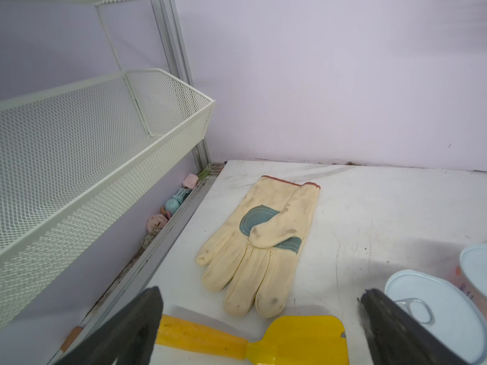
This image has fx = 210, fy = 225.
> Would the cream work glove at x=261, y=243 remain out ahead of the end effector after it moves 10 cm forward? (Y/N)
Y
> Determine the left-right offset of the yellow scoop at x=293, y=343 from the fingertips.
Right by 3.0 cm
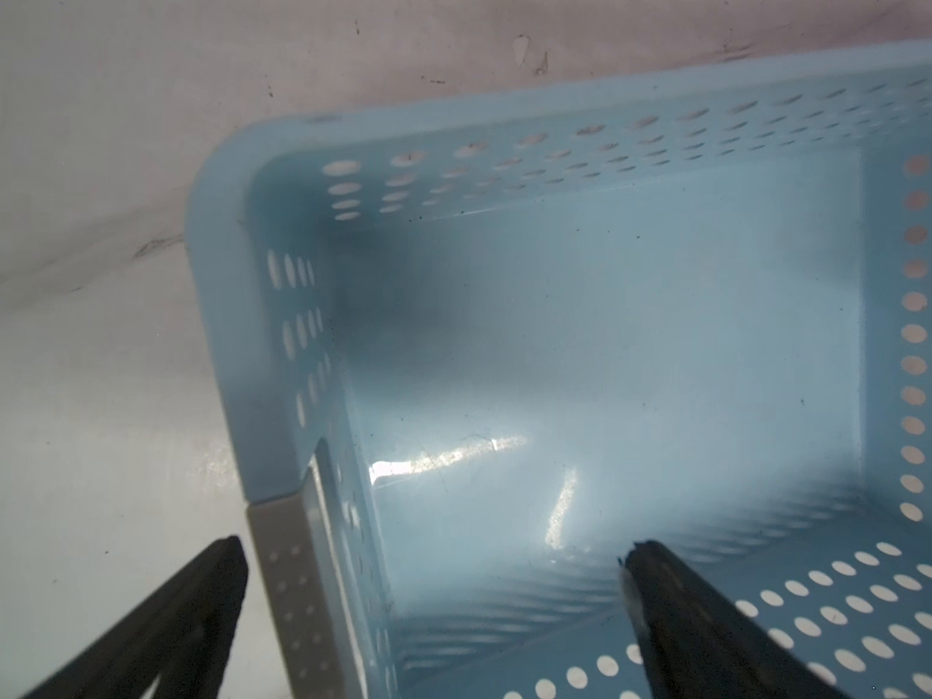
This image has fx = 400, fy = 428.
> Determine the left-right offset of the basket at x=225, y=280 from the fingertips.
Left by 3.9 cm
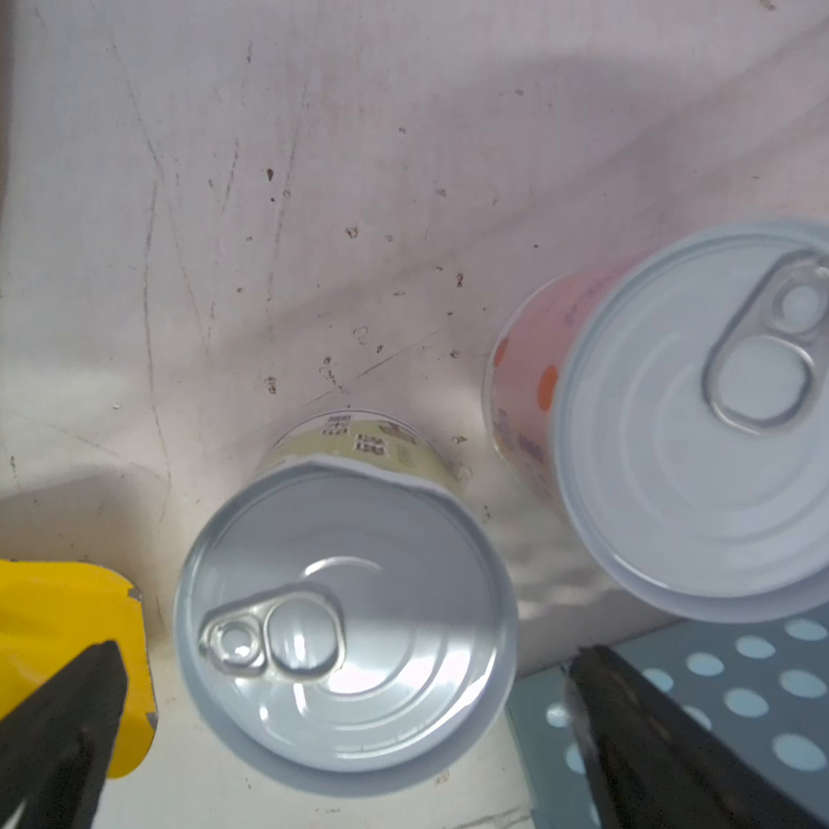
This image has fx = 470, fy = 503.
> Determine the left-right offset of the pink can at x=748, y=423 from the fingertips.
Right by 7.8 cm
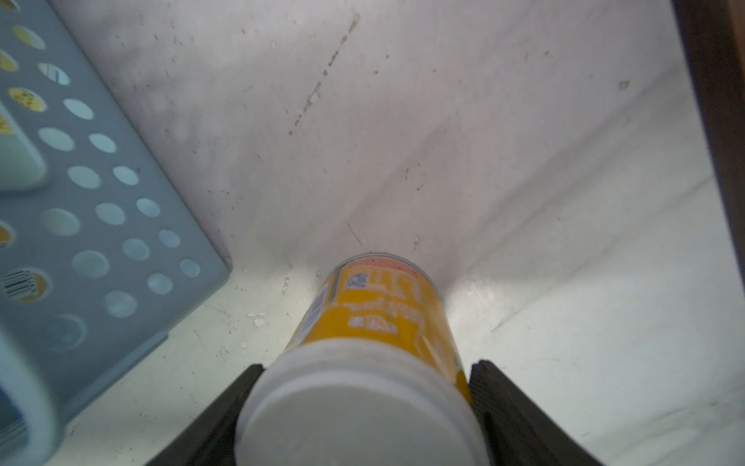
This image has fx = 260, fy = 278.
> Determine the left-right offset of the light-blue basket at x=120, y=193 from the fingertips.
Left by 9.9 cm
